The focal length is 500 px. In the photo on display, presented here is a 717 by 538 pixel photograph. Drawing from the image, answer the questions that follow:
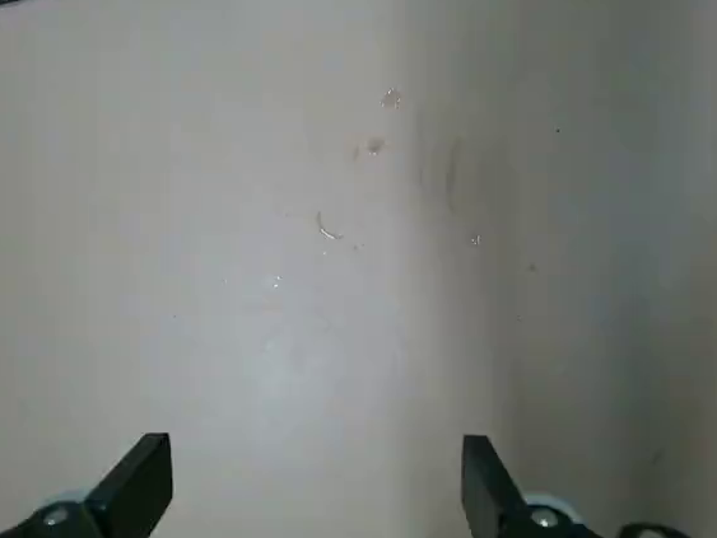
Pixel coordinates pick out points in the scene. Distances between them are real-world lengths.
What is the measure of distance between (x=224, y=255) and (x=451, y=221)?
0.26 m

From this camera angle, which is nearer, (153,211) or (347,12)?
(347,12)

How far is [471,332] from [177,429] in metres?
0.37

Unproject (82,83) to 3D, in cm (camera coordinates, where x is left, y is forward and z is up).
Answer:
(30.5, 53.8, 20.5)

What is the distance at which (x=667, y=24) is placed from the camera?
50.8 centimetres

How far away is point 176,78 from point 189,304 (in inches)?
9.92

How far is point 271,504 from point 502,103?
0.54 m

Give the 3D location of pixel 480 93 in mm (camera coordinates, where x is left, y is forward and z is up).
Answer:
(-128, 524, 184)

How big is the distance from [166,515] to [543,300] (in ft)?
1.75

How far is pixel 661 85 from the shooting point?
1.695ft

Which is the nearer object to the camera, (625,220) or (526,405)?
(625,220)

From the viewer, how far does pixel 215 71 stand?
1.744 ft

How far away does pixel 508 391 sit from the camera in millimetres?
572

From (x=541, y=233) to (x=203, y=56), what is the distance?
16.26 inches

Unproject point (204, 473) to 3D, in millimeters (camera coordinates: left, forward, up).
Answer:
(192, 603, -256)

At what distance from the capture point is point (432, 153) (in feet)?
1.75

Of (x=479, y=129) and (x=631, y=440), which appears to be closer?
(x=479, y=129)

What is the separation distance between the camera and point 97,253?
565mm

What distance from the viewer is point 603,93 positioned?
52.0 cm

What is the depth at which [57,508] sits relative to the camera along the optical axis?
0.315 ft

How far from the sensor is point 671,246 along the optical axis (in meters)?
0.54
